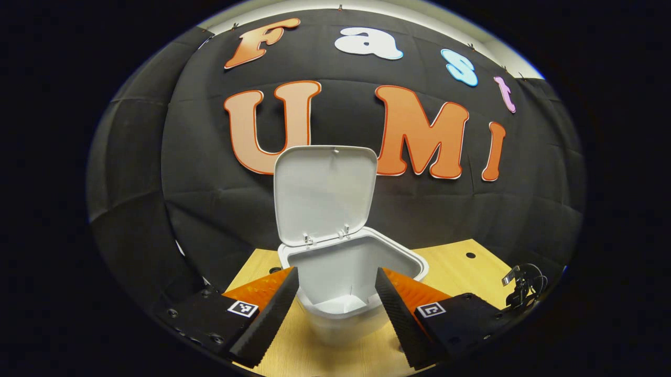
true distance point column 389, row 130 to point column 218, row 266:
923 millimeters
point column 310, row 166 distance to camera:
264 millimeters
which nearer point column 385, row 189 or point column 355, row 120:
point column 355, row 120
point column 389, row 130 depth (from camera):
440 millimeters
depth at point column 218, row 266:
564 millimeters
